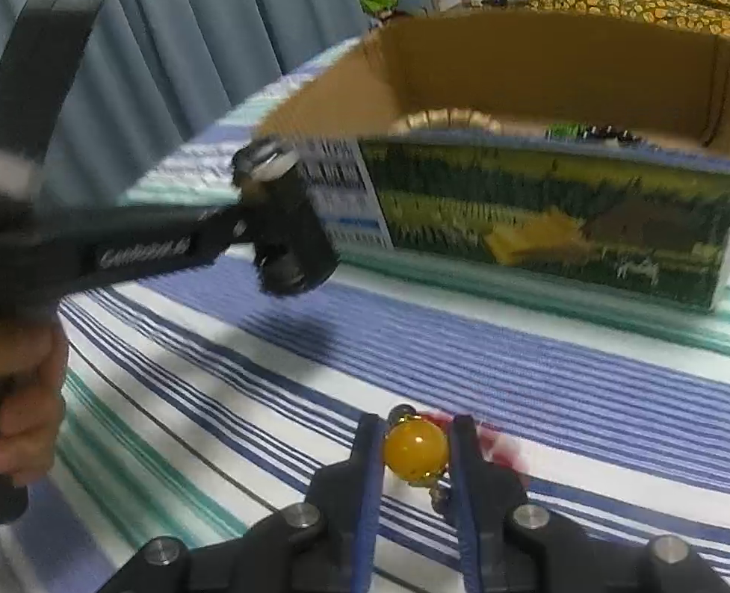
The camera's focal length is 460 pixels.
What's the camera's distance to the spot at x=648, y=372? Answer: Around 0.173 m.
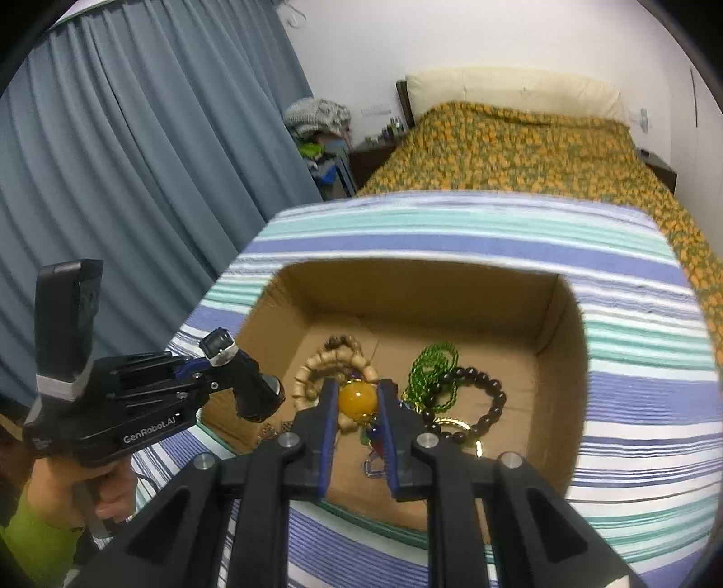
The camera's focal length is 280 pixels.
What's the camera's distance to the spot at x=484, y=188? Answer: Around 1.021 m.
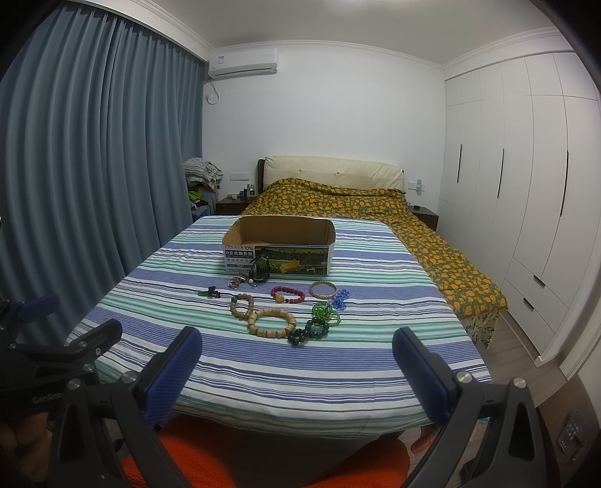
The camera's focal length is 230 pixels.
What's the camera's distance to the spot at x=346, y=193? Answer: Around 2.426 m.
